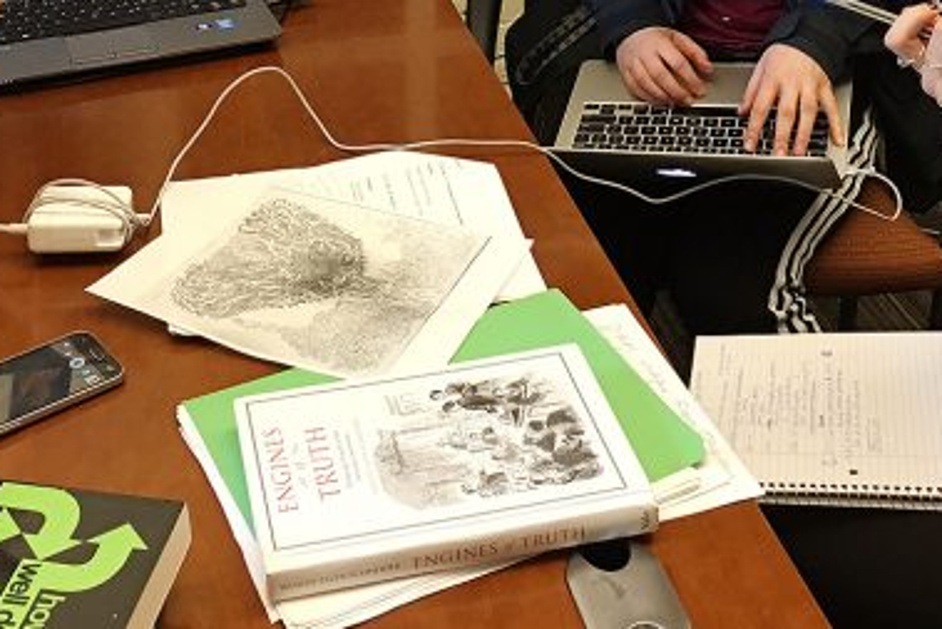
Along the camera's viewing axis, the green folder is 1.41m out.
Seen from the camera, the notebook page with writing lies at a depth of 1.56m.
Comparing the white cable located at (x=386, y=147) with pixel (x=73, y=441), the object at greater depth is the white cable located at (x=386, y=147).
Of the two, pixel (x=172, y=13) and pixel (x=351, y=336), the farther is pixel (x=172, y=13).
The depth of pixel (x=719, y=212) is 1.92m.
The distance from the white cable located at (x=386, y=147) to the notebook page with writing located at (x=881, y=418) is 0.43m.
